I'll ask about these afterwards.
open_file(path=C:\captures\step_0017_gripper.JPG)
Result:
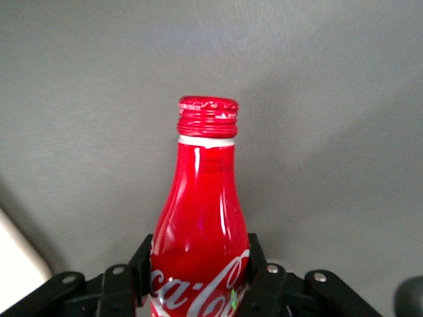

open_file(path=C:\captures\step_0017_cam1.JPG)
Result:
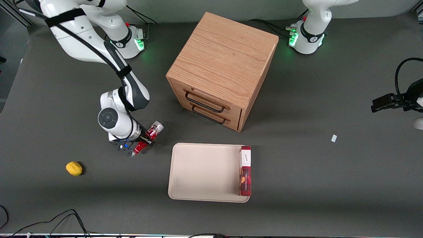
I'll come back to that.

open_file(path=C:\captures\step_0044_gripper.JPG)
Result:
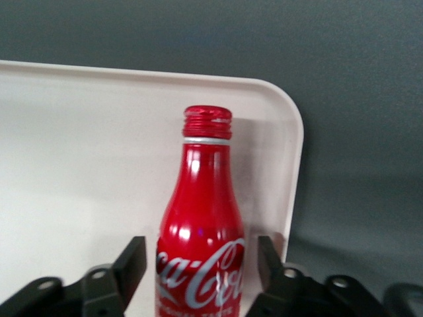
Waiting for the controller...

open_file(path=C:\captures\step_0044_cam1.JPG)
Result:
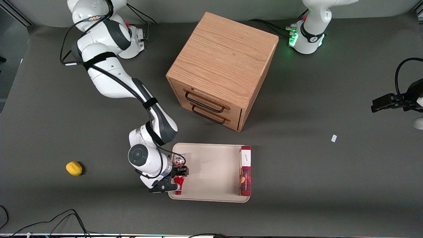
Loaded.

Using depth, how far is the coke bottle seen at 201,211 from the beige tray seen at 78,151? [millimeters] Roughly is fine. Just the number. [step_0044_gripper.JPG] 124
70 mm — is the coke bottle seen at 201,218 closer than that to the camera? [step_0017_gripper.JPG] no
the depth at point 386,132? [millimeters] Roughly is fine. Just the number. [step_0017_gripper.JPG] 180
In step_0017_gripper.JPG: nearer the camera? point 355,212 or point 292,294 point 292,294
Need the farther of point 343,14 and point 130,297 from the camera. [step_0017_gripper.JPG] point 343,14
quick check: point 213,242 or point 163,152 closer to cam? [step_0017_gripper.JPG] point 213,242
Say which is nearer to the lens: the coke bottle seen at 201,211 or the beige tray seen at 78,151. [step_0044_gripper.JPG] coke bottle
